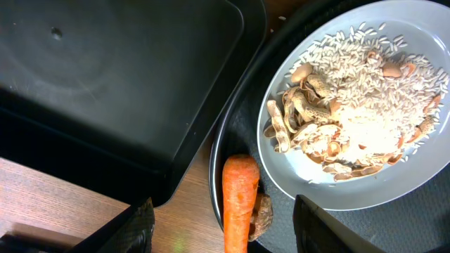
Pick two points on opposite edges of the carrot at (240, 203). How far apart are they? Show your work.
Actual span ≈ 2.7 cm
Opposite edges: (223, 203), (254, 203)
Span in pixels = 254 − 223 = 31 px
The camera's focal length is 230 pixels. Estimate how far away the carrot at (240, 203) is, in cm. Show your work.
Depth = focal length × actual span ÷ span in pixels = 230 × 2.7 ÷ 31 = 20.0 cm
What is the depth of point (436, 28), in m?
0.171
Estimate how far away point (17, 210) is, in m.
0.245
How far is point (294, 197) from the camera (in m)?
0.221
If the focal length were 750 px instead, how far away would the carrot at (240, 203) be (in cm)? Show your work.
Depth = focal length × actual span ÷ span in pixels = 750 × 2.7 ÷ 31 = 65.3 cm
